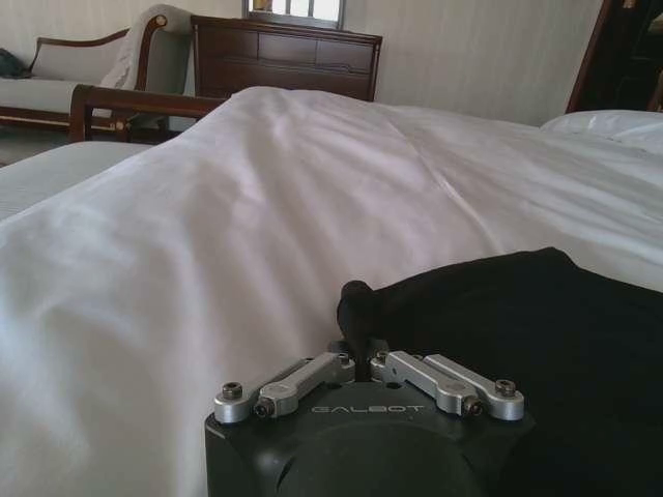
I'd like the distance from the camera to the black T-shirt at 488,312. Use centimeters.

It's roughly 23.6 centimeters from the lens.

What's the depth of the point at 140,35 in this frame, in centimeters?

That's 224.8 centimeters.

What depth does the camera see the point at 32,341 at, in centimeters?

17.1 centimeters or so.

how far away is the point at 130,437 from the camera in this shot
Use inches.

The point at 130,437 sits about 5.5 inches away.

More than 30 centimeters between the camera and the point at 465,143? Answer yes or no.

Yes.

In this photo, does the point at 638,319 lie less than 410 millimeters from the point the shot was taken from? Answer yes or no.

Yes.

